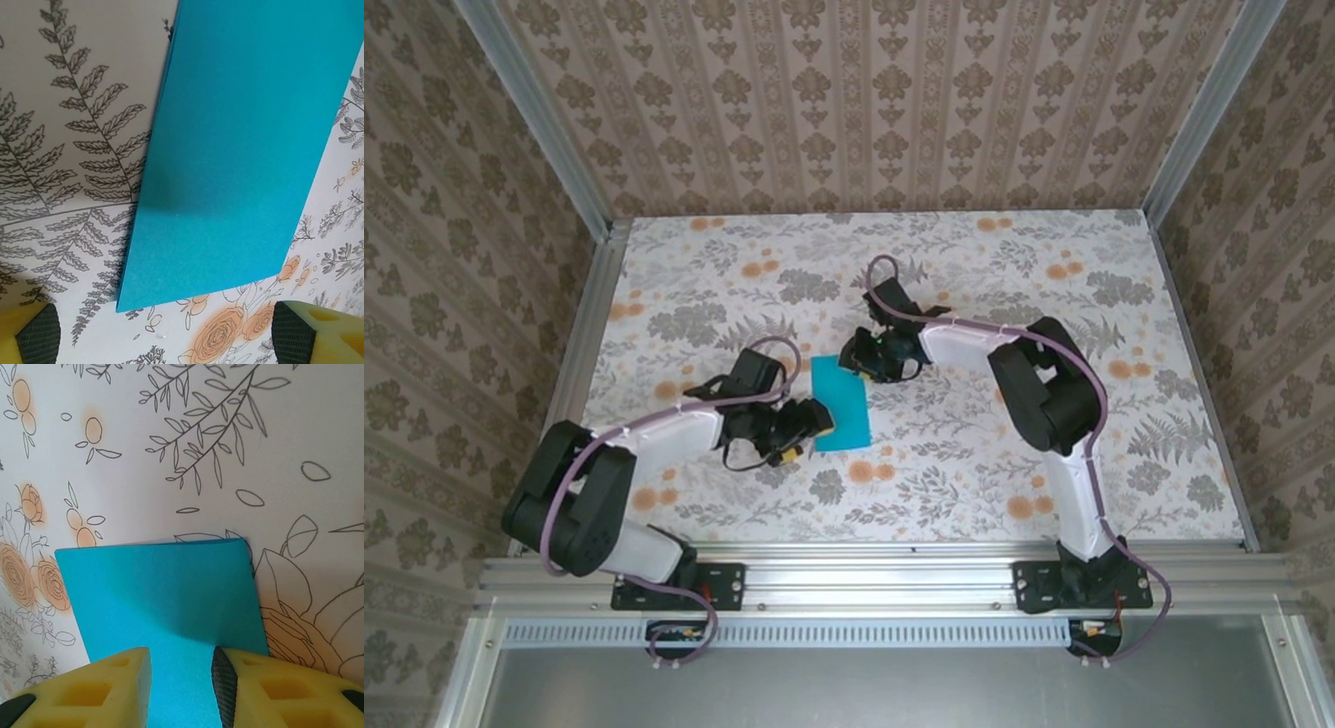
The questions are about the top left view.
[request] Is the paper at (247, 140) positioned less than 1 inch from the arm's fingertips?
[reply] no
